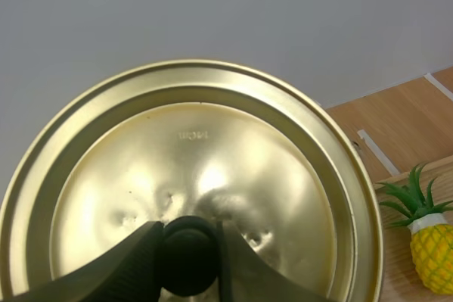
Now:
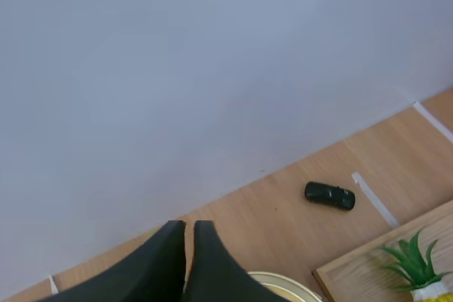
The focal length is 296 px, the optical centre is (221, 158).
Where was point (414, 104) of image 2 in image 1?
[425, 75]
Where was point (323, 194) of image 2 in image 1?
hidden
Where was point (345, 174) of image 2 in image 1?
[352, 130]
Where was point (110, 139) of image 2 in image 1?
[126, 26]
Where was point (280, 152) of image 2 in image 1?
hidden
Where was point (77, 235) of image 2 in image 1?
hidden
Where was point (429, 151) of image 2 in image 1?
[438, 115]
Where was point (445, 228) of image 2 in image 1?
[449, 180]
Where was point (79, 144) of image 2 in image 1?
[98, 24]
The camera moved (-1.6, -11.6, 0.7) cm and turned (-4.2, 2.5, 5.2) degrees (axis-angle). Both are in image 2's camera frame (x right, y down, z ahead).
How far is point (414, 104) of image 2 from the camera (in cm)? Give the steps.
Same point in image 1: (425, 75)
Lens distortion: small
Corrected for the turn = (425, 75) rotated by (4.2, -2.5, -5.2) degrees = (402, 36)
Shift in y = 36 − 104 = -68 px
Pixels from centre = 36 − 158 = -122 px
Depth = (focal length × move down − pixels from centre × move ahead) ÷ shift = (296 × (-11.6) − (-122) × 0.7) ÷ (-68) = (-3433.6 − (-85.4)) ÷ (-68) = -3348.2 ÷ (-68) = 49.2 cm
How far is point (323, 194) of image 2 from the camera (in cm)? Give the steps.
Same point in image 1: hidden, so can't triangulate
Depth by eye ≈ 40.6 cm
